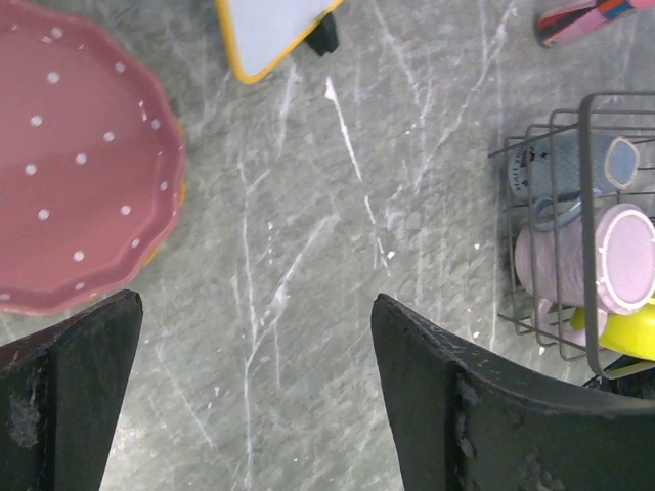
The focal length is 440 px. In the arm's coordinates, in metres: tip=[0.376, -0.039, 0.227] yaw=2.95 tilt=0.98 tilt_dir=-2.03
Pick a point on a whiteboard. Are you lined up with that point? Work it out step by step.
Whiteboard: at (265, 25)
Spot straight below the gripper: (164, 279)
Offset right in the image ≈ 0.059 m
Offset up in the image ≈ 0.185 m
Image right, in the arm's axes = (cos(yaw), sin(yaw)) = (cos(2.95), sin(2.95)) = (-0.982, 0.190)
Image up, in the arm's axes = (-sin(yaw), cos(yaw)) = (-0.190, -0.982)
Move = offset right × image right + offset up × image up = 0.059 × (-0.982, 0.190) + 0.185 × (-0.190, -0.982) = (-0.093, -0.170) m
New position = tip + move = (0.376, -0.039) + (-0.093, -0.170) = (0.283, -0.209) m
Length of the move = √((-0.093)² + (-0.170)²) = 0.194 m
Lined up (within 0.02 m)? 0.194 ≥ 0.02, so no
